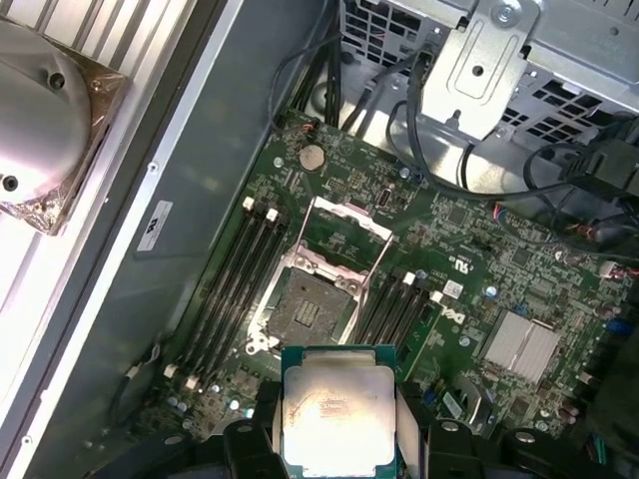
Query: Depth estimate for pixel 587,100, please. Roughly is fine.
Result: 24 cm
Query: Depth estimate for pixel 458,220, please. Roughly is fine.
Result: 31 cm
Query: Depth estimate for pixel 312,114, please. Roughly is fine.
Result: 33 cm
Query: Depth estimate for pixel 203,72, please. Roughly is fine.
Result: 17 cm
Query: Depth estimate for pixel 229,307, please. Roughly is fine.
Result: 32 cm
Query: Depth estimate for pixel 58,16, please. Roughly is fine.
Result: 36 cm
